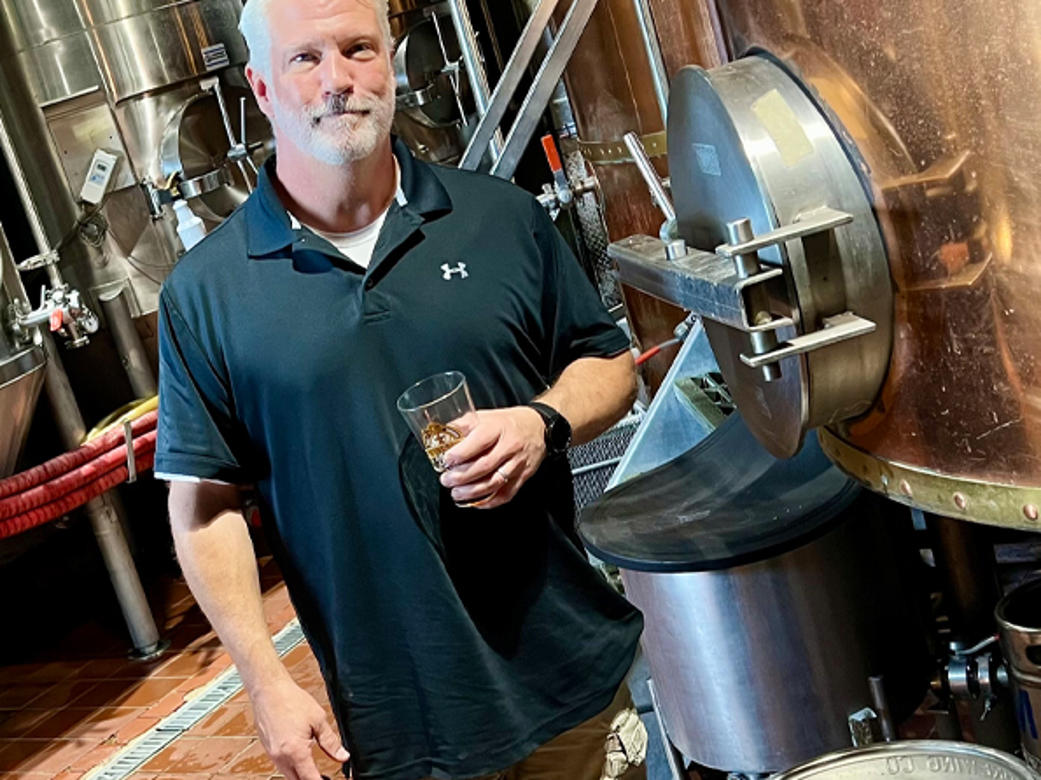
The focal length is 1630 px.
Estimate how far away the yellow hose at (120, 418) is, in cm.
572.7
